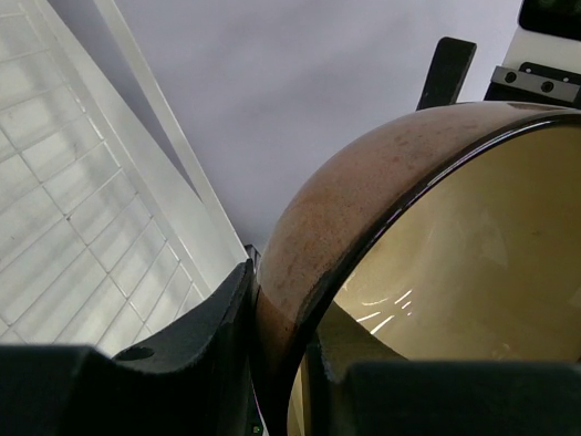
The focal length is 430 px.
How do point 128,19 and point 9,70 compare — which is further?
point 128,19

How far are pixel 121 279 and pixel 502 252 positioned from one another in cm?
34.4

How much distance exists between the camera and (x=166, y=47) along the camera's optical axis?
485mm

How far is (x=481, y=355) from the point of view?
0.553 ft

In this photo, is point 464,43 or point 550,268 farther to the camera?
point 464,43

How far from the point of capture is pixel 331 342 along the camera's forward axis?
0.08 metres

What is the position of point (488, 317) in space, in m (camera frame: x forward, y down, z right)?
(0.170, 0.039, 0.079)

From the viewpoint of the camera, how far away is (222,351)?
0.08m

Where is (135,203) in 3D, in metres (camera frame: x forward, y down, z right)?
(0.440, -0.015, -0.157)

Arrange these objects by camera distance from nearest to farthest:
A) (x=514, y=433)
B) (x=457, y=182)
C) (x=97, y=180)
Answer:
(x=514, y=433)
(x=457, y=182)
(x=97, y=180)

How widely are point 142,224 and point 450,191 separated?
1.193 ft

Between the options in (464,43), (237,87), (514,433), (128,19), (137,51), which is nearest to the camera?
(514,433)

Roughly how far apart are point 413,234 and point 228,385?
0.11 meters

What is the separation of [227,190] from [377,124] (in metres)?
0.23

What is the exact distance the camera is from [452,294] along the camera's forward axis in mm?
174

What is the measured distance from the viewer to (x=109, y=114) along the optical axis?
1.507 ft

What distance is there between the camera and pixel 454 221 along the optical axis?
0.535 ft

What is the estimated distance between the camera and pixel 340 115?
55.1 cm

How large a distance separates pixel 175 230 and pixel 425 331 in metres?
0.37

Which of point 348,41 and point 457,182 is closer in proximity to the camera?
point 457,182

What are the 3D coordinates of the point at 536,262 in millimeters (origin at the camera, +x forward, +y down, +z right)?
(155, 16, 89)

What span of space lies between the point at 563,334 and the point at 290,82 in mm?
428

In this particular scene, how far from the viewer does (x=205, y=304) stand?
0.10 metres
